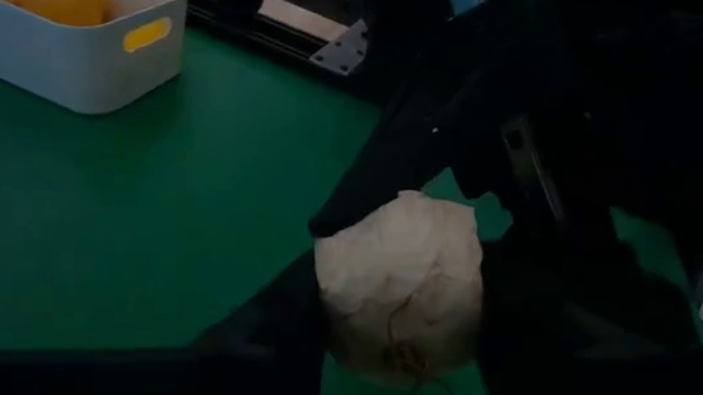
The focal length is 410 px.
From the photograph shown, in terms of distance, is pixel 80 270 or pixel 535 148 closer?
pixel 535 148

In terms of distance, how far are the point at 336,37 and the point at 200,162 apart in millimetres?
259

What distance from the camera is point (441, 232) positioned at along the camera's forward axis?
0.290ft

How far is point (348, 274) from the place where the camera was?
8.6 centimetres

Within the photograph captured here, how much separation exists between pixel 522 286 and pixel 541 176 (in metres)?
0.071

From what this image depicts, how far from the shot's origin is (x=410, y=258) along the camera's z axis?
8.4 cm

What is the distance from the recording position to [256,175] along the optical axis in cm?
35.0

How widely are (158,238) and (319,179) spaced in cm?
13.8

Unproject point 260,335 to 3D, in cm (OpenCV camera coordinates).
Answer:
(-1.4, 2.1, 6.3)

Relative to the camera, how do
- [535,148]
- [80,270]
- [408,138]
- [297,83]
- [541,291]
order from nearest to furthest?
[541,291], [408,138], [535,148], [80,270], [297,83]

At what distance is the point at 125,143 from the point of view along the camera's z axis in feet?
1.122

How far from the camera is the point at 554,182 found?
0.141m

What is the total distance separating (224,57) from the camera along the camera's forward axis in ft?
1.553

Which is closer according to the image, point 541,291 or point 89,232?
point 541,291

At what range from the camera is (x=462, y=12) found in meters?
0.127

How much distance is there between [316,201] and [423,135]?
0.799ft

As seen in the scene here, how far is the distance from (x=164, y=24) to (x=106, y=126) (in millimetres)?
103

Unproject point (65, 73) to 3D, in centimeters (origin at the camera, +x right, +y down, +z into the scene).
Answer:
(-21.8, -9.5, 31.7)

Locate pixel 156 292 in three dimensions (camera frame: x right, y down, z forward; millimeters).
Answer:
(-121, 59, 258)

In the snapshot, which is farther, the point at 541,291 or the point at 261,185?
the point at 261,185

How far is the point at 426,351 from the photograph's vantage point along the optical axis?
3.35 inches

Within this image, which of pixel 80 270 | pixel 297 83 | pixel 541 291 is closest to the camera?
pixel 541 291

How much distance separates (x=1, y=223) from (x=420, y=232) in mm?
299
